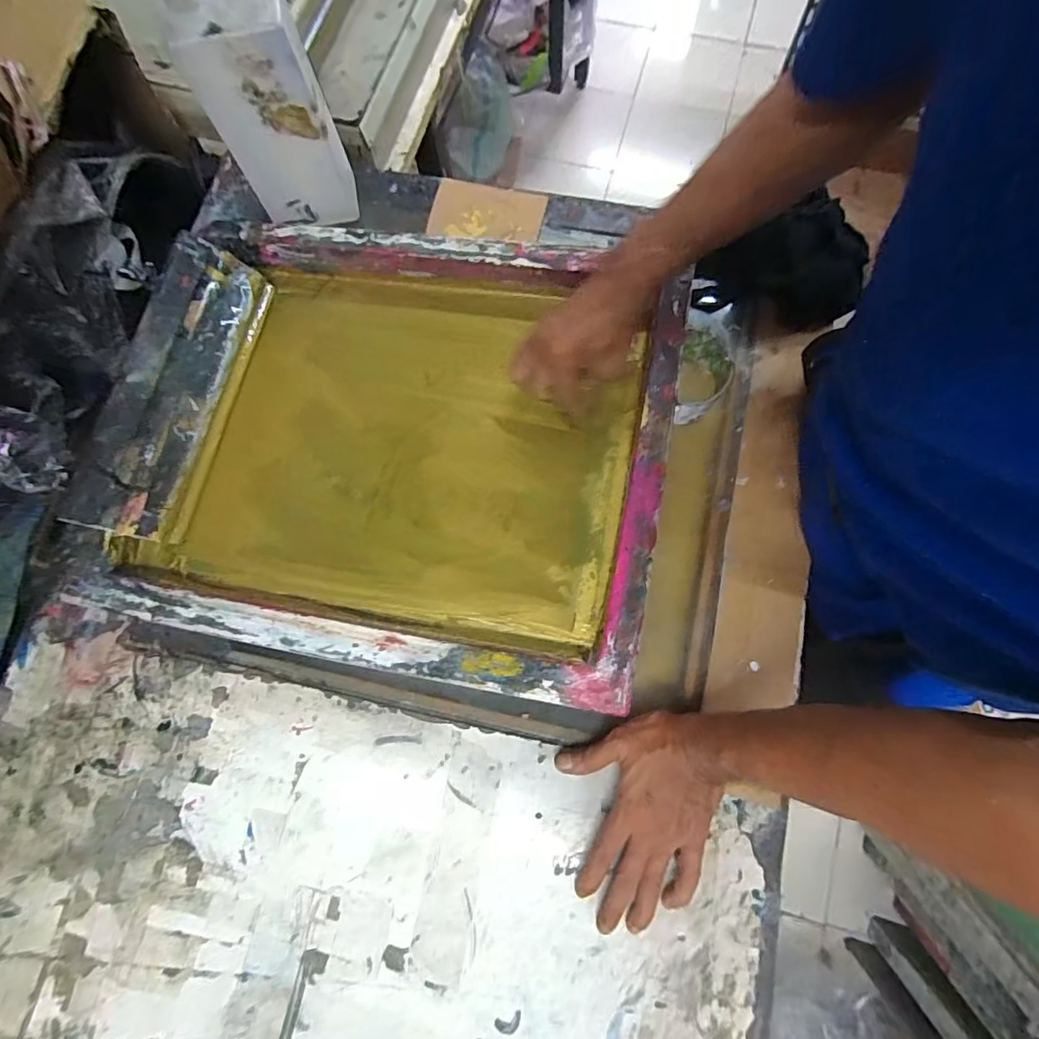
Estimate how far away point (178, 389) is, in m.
0.477
